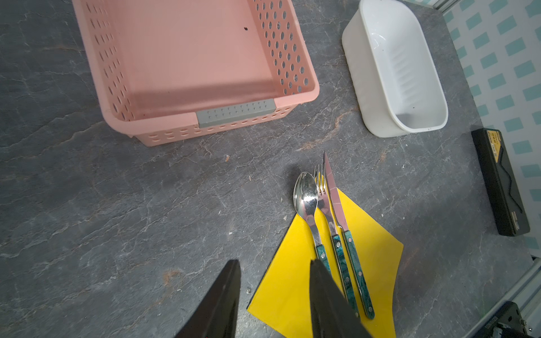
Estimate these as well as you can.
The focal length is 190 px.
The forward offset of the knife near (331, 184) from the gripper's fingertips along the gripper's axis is 193 millimeters.
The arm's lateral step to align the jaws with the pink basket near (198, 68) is 102 millimeters left.
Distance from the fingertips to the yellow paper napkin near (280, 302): 187 millimeters.
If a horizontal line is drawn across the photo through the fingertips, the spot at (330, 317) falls below it.
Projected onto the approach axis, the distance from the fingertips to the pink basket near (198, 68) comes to 229 millimeters.
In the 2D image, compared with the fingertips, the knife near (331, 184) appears higher.
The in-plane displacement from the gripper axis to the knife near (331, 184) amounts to 95 millimeters right and 77 millimeters down.
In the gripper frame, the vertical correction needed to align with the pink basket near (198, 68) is 80 millimeters up.
